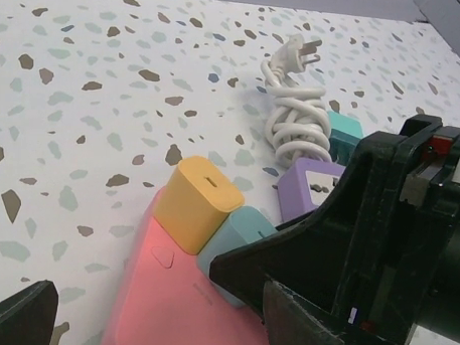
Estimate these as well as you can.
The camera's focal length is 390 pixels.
If a box is put right beside the purple socket block at pixel (310,183) on its left-hand side in the picture, is it horizontally closer to the yellow plug at pixel (200,201) than the purple socket block at pixel (310,183) is?
Options: no | yes
yes
Rotating the picture 90 degrees counterclockwise, which would sit farther right, the yellow plug at pixel (200,201) or the strip at pixel (174,318)?
Options: the yellow plug | the strip
the strip
Suppose the camera were aimed squarely at the strip at pixel (174,318). Which way, left or right, should it pan to center the purple socket block at pixel (310,183)?
Options: right | left
right
Under the convention that brightness falls off with distance from the lens in a depth image, which object shows up more dimly, the strip at pixel (174,318) or the purple socket block at pixel (310,183)?
Options: the strip | the purple socket block
the purple socket block
Turn the image upside down: which of the purple socket block at pixel (310,183) or the strip at pixel (174,318) would now appear higher?
Options: the strip | the purple socket block
the strip
